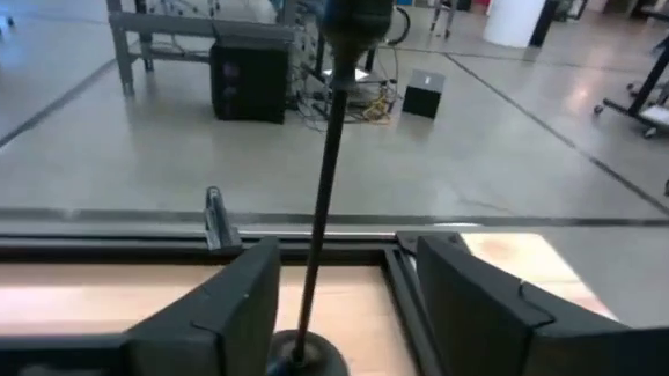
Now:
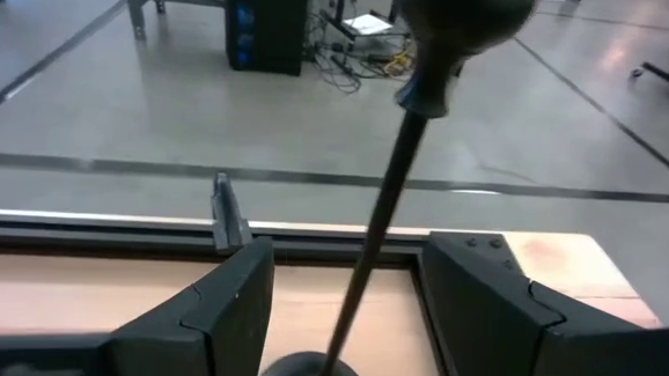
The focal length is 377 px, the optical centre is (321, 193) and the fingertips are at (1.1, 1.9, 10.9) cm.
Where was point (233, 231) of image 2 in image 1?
[225, 236]
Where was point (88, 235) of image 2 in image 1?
[89, 244]
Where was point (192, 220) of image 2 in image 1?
[185, 230]
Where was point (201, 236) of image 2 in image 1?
[196, 241]
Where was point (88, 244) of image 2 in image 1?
[92, 252]
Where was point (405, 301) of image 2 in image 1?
[377, 291]
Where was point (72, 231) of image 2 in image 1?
[73, 241]
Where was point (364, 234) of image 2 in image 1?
[340, 236]
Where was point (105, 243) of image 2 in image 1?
[108, 250]
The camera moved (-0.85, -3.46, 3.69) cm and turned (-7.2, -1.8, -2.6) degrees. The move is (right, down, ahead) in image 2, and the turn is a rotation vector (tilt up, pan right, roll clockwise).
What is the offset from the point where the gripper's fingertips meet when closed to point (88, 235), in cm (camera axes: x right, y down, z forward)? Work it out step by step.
Same point in image 1: (89, 244)
Lens distortion: small
With the camera's turn undone = (89, 244) rotated by (7.2, 1.8, 2.6) degrees = (106, 186)
Shift in y = 186 - 235 = -49 px
Pixels from centre = 186 - 193 = -7 px
Depth = (focal length * move down - pixels from centre * move ahead) / shift = (377 * (-3.46) - (-7) * 3.69) / (-49) = (-1304.42 - (-25.83)) / (-49) = -1278.59 / (-49) = 26.1 cm
Right of the camera: about -16.3 cm
Down from the camera: about 2.9 cm
From the fingertips = (right, down, depth) - fingertips = (-16.3, 2.9, 26.1) - (1.1, 1.9, 10.9) = (-17.4, 1.0, 15.2) cm
Would closing now pinch that exact spot? no
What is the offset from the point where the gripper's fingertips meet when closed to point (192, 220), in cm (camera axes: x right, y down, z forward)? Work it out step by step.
Same point in image 1: (185, 230)
Lens distortion: small
With the camera's turn undone = (185, 230) rotated by (7.2, 1.8, 2.6) degrees = (198, 177)
Shift in y = 177 - 220 = -43 px
Pixels from centre = 177 - 193 = -16 px
Depth = (focal length * move down - pixels from centre * move ahead) / shift = (377 * (-3.46) - (-16) * 3.69) / (-43) = (-1304.42 - (-59.04)) / (-43) = -1245.38 / (-43) = 29.0 cm
Right of the camera = (x - centre x) * depth / focal length = (192 - 321) * 29.0 / 377 = -9.9 cm
Down from the camera = (y - centre y) * depth / focal length = (220 - 193) * 29.0 / 377 = 2.1 cm
From the fingertips = (right, down, depth) - fingertips = (-9.9, 2.1, 29.0) - (1.1, 1.9, 10.9) = (-11.0, 0.2, 18.1) cm
Would closing now pinch that exact spot? no
